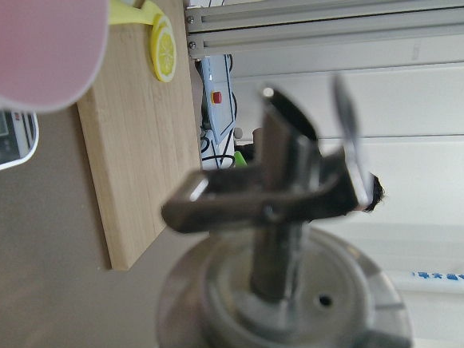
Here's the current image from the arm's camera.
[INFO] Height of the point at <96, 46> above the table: 5 in.
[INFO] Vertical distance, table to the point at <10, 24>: 4 in.
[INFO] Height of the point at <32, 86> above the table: 4 in.
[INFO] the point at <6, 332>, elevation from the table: 0 in.
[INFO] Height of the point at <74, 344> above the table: 0 in.
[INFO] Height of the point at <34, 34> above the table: 4 in.
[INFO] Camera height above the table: 7 in.
